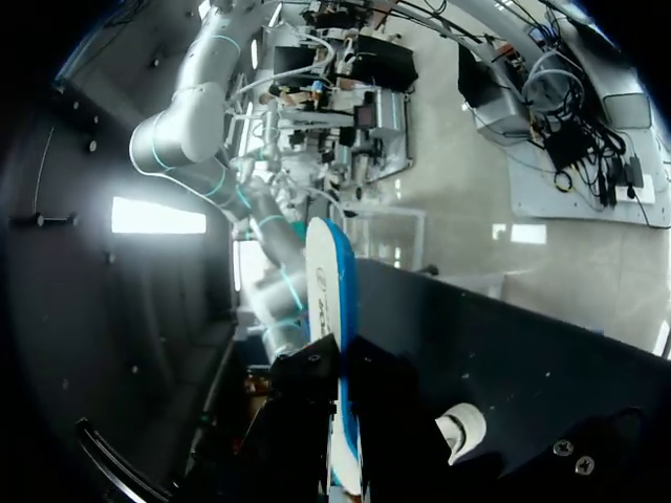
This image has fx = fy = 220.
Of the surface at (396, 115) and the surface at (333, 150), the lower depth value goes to the surface at (396, 115).
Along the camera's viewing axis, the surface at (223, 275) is 14.9 ft out.
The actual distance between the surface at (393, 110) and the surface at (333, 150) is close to 5.4 ft.
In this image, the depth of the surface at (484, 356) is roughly 0.7 ft.
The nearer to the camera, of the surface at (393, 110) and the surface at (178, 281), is the surface at (393, 110).
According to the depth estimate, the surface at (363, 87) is 5.5 ft from the camera.
